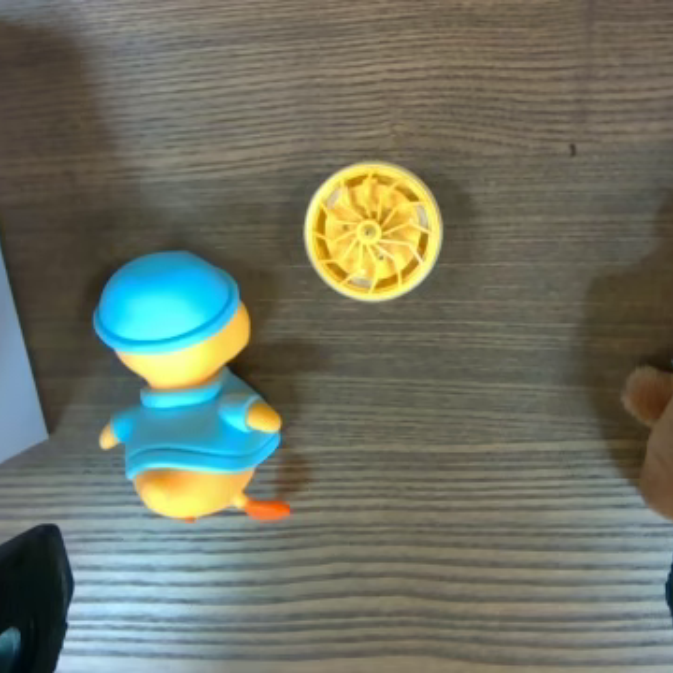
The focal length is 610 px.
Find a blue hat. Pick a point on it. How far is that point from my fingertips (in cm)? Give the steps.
Where the fingertips would meet: at (372, 557), depth ≈ 9.5 cm
Blue hat: at (169, 296), depth ≈ 21.5 cm
Ahead = object depth - fingertip depth = 21.5 - 9.5 = 12.0 cm
Right of the fingertips ≈ -7.2 cm
Down from the fingertips ≈ -4.8 cm
Straight-line distance = sqrt(ahead^2 + right^2 + down^2) = sqrt(12.0^2 + (-7.2)^2 + (-4.8)^2) = 14.8 cm
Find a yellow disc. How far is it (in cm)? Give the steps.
Pixel: (372, 221)
Edges: (305, 231), (442, 231)
Size in pixels = 442 - 305 = 137 px
True size ≈ 5.1 cm
Depth = focal length * true size / size in pixels = 610 * 5.1 / 137 = 22.7 cm
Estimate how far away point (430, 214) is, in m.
0.223
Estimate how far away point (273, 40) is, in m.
0.242
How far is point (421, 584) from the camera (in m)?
0.272
